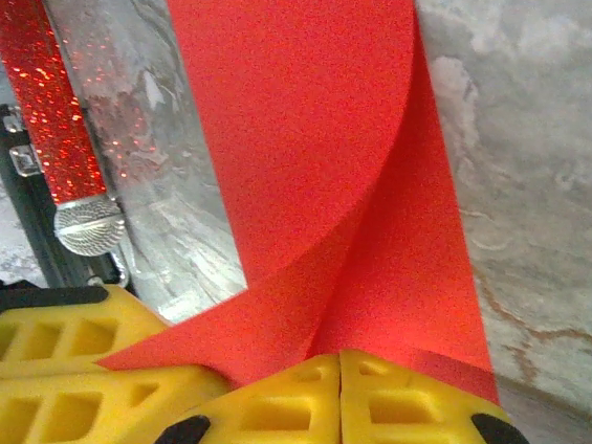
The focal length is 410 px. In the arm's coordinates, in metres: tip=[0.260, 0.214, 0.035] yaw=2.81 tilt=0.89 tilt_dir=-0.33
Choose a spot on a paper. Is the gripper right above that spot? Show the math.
Paper: pixel (315, 123)
Going straight down, the gripper lands at: (398, 335)
Offset right in the picture ≈ -0.030 m
Offset up in the picture ≈ 0.050 m
Picture right, in the arm's axes = (cos(yaw), sin(yaw)) = (cos(2.81), sin(2.81)) = (-0.946, 0.326)
Picture up, in the arm's axes = (-sin(yaw), cos(yaw)) = (-0.326, -0.946)
Move = offset right × picture right + offset up × picture up = -0.030 × (-0.946, 0.326) + 0.050 × (-0.326, -0.946) = (0.012, -0.057) m
Goal = tip + move = (0.260, 0.214) + (0.012, -0.057) = (0.272, 0.157) m
Distance to move = √(0.012² + (-0.057)²) = 0.058 m
Lined up (within 0.02 m)? 0.058 ≥ 0.02, so no
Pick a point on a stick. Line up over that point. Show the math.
Stick: pixel (52, 123)
Going straight down, the gripper lands at: (398, 335)
Offset right in the picture ≈ -0.330 m
Offset up in the picture ≈ 0.009 m
Picture right, in the arm's axes = (cos(yaw), sin(yaw)) = (cos(2.81), sin(2.81)) = (-0.946, 0.326)
Picture up, in the arm's axes = (-sin(yaw), cos(yaw)) = (-0.326, -0.946)
Move = offset right × picture right + offset up × picture up = -0.330 × (-0.946, 0.326) + 0.009 × (-0.326, -0.946) = (0.309, -0.116) m
Goal = tip + move = (0.260, 0.214) + (0.309, -0.116) = (0.569, 0.098) m
Distance to move = √(0.309² + (-0.116)²) = 0.330 m
Lined up before the move (within 0.02 m)? 0.330 ≥ 0.02, so no
